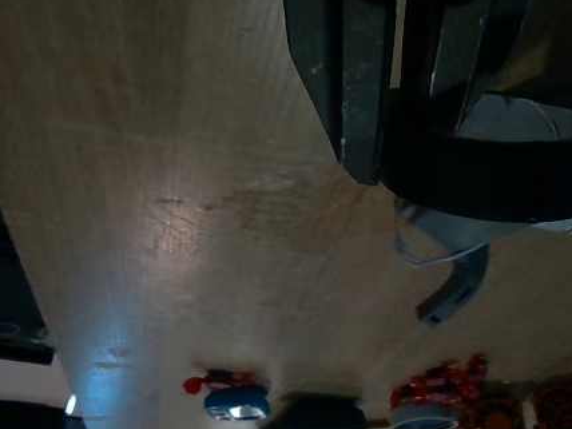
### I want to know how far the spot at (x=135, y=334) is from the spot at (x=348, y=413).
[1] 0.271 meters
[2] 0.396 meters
[1] 0.271 meters

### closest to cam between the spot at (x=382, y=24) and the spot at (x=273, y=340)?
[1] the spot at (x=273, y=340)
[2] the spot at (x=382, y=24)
[2] the spot at (x=382, y=24)

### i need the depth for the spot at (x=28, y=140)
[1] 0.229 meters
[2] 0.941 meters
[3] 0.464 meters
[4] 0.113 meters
[1] 0.229 meters

